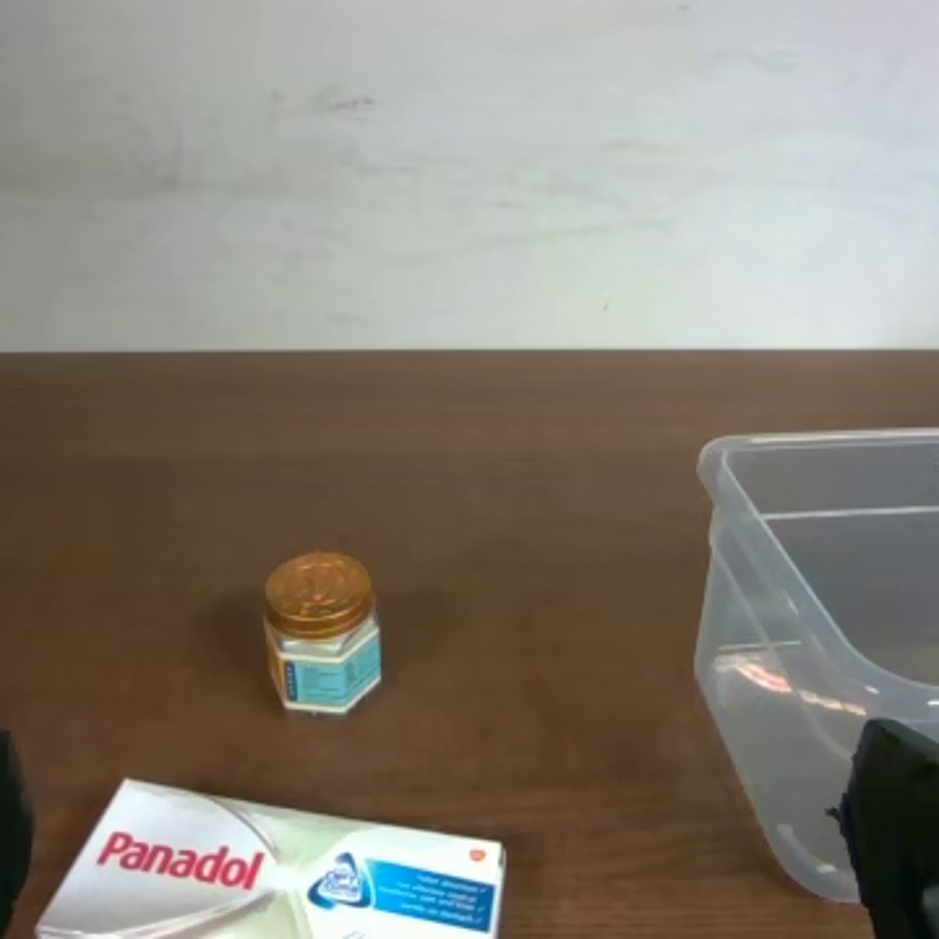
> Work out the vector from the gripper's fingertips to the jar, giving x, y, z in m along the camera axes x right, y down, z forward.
[-0.045, 0.009, 0.215]
